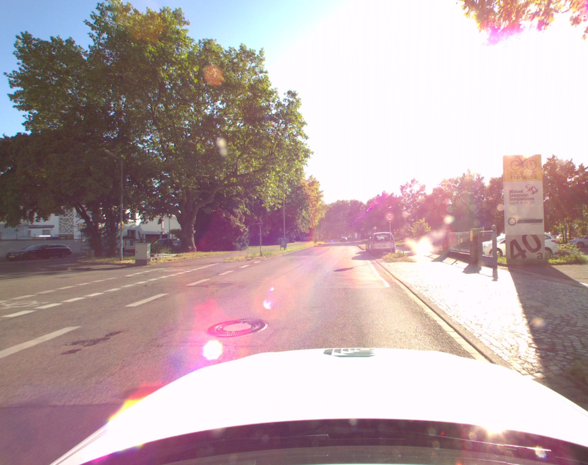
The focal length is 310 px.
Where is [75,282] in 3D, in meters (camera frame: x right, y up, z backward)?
(-7.70, -1.76, -12.72)

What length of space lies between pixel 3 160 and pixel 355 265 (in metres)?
22.7

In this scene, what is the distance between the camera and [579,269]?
31.6 ft

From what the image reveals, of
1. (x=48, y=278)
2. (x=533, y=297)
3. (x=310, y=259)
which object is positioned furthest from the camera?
(x=310, y=259)

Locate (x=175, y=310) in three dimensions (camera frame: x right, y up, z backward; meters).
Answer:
(-2.35, -1.57, -6.86)

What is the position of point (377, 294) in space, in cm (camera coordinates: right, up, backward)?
(210, -152, -747)

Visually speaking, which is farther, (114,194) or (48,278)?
(114,194)

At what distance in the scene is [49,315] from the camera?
23.8 feet

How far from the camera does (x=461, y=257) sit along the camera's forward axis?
606 inches

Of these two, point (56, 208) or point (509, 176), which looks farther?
point (56, 208)

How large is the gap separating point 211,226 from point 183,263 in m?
17.5

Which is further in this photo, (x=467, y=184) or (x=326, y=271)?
(x=467, y=184)

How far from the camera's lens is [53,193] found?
71.4 ft

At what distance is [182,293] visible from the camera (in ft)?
28.7

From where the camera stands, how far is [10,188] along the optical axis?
854 inches

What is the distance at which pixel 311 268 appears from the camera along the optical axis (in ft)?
47.5

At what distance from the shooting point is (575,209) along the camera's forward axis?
125 ft

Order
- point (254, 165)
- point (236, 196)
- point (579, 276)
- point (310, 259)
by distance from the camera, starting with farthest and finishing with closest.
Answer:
point (236, 196) → point (254, 165) → point (310, 259) → point (579, 276)

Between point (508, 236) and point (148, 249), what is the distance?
20553 mm

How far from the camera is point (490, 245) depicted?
482 inches

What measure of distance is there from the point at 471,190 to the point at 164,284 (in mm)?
46874

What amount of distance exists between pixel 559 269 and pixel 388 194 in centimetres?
6770

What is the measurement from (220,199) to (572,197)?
45778mm
